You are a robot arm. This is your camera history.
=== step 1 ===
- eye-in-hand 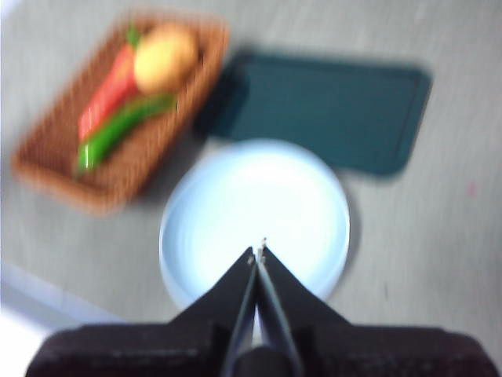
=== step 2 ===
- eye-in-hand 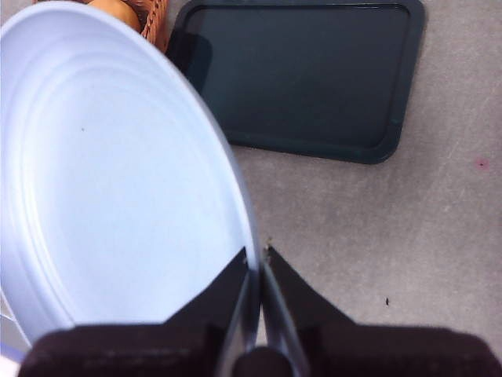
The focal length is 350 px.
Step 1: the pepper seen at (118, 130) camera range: 44.9 cm
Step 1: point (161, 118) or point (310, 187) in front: Point (310, 187)
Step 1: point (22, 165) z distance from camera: 42.6 cm
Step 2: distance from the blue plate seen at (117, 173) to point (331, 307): 12.4 cm
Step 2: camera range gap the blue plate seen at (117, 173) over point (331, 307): 8.2 cm
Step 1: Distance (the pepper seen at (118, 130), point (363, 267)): 33.4 cm
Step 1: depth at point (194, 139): 45.4 cm
